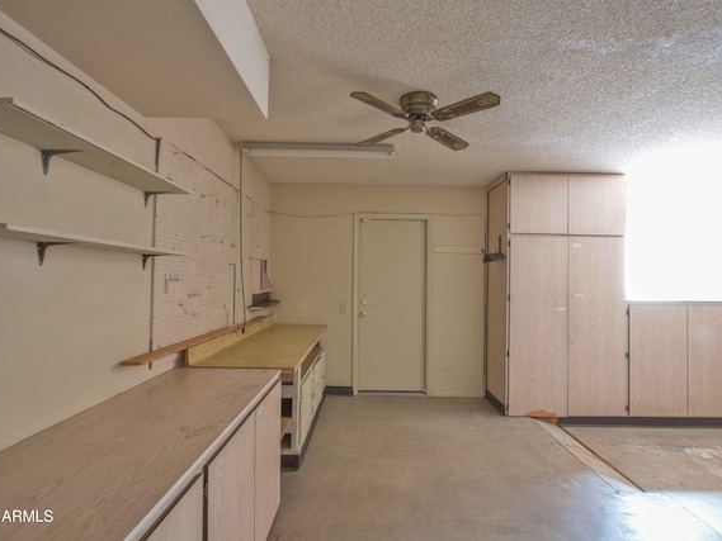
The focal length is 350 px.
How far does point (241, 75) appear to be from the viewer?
4.75 feet

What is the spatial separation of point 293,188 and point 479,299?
2702mm

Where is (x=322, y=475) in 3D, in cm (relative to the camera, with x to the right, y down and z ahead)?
(-28, 151, 258)

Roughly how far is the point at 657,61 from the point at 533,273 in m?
2.23

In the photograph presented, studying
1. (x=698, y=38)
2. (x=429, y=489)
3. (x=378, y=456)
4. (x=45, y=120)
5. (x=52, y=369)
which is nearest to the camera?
(x=45, y=120)

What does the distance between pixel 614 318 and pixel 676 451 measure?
1256 mm

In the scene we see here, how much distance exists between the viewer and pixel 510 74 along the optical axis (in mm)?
1949

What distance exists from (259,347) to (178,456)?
1.73 meters

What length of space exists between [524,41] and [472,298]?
3.09m

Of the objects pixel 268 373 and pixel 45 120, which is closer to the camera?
pixel 45 120

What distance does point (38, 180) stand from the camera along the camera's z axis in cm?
124

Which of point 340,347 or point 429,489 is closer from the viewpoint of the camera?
point 429,489

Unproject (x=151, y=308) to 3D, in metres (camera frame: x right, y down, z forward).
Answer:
(-1.14, 0.21, 1.94)

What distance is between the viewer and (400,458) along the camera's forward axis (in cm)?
285

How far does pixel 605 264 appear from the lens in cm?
366

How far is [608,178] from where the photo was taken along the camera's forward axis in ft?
12.1

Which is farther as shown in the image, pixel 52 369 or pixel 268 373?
pixel 268 373

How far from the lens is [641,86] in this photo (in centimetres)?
203

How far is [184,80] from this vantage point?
1484 millimetres

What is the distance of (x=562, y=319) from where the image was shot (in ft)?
12.1

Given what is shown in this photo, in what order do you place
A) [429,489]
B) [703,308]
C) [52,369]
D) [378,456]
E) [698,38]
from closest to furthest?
[52,369]
[698,38]
[429,489]
[378,456]
[703,308]

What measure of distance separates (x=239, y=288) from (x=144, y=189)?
159 cm

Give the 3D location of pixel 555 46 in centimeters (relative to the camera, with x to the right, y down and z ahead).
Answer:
(96, -110, 170)
